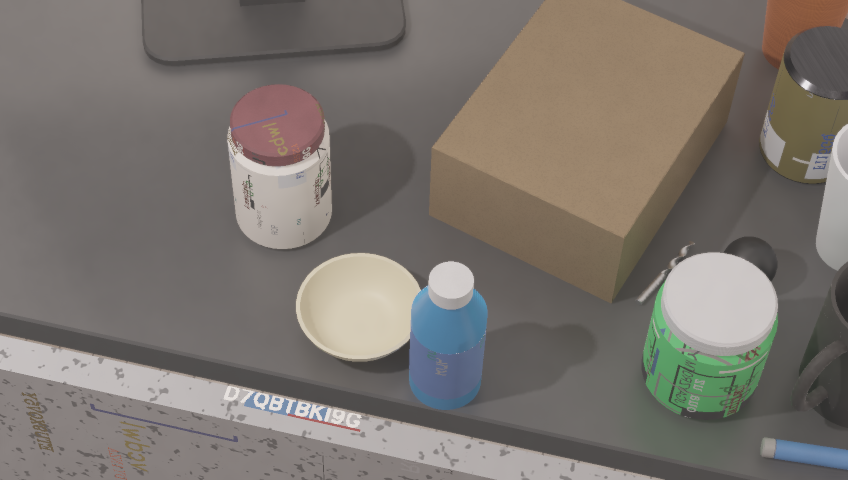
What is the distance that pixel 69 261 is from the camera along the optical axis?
127.1cm

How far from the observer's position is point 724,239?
1298mm

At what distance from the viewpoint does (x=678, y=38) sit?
1.306 m

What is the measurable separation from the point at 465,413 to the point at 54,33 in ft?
1.625

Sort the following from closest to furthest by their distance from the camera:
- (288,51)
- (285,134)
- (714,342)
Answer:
(714,342), (285,134), (288,51)

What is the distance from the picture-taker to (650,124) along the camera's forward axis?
1254mm

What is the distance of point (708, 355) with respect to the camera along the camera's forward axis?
113.7 centimetres

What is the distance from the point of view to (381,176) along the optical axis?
132.6 centimetres

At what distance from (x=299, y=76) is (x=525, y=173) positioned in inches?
10.02

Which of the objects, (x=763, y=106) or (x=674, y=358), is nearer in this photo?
(x=674, y=358)

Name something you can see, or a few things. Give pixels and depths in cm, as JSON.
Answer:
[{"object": "box", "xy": [583, 139], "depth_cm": 124.4}, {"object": "mug", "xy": [827, 358], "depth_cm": 112.8}]

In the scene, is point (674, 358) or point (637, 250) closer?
point (674, 358)

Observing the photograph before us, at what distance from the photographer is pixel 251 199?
1.235 meters

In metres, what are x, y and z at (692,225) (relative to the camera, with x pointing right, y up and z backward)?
(0.208, 0.011, -1.305)

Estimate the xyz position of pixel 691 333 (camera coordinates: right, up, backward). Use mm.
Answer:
(179, -63, -1129)

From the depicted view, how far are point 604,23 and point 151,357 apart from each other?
1.421 ft

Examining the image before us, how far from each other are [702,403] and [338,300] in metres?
0.277

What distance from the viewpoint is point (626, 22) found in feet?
4.314
